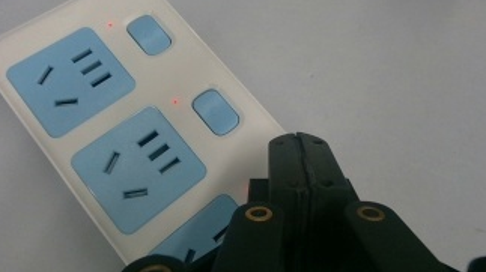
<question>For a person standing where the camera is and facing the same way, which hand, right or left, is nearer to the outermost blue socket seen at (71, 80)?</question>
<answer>Left.</answer>
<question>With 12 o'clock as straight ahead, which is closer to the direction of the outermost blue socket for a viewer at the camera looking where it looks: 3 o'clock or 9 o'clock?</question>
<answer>9 o'clock.</answer>
